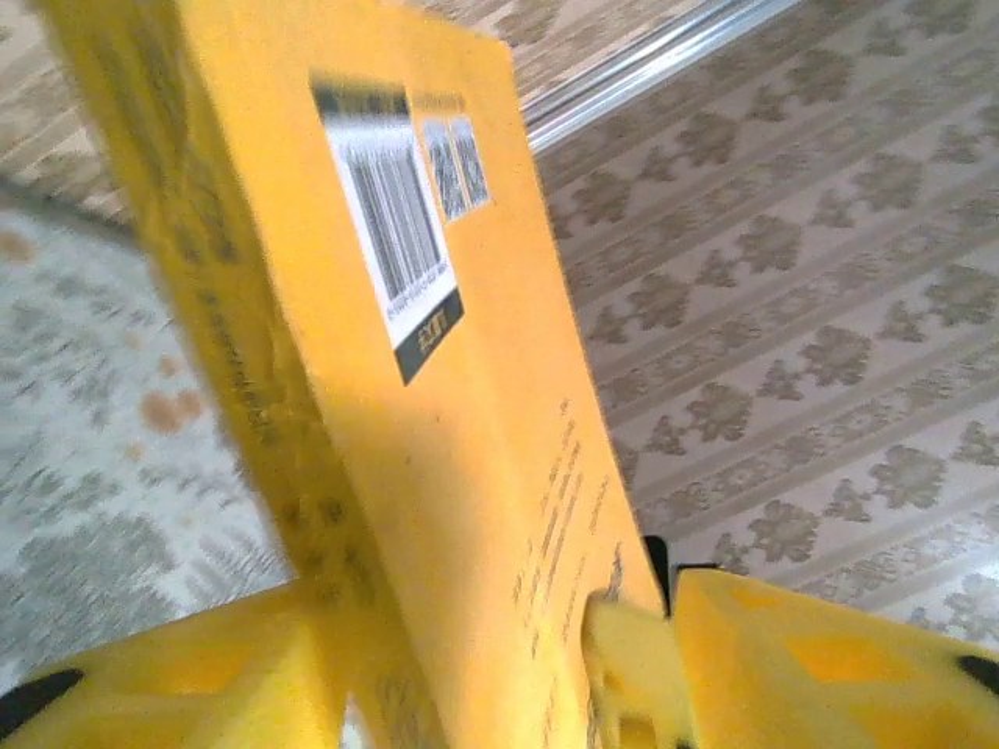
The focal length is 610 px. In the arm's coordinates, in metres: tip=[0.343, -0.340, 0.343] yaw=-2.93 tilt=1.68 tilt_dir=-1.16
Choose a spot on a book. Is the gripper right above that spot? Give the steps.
Book: pixel (469, 390)
Spot straight below the gripper: (457, 628)
Error right in the picture ≈ -0.027 m
Error up in the picture ≈ 0.032 m
Picture right, in the arm's axes = (cos(yaw), sin(yaw)) = (cos(-2.93), sin(-2.93)) = (-0.978, -0.210)
Picture up, in the arm's axes = (-sin(yaw), cos(yaw)) = (0.210, -0.978)
Move = error right · picture right + error up · picture up = -0.027 · (-0.978, -0.210) + 0.032 · (0.210, -0.978) = (0.033, -0.026) m
New position = tip + move = (0.343, -0.340) + (0.033, -0.026) = (0.376, -0.366) m
Distance to move = √(0.033² + (-0.026)²) = 0.042 m
Lined up (within 0.02 m)? 0.042 ≥ 0.02, so no
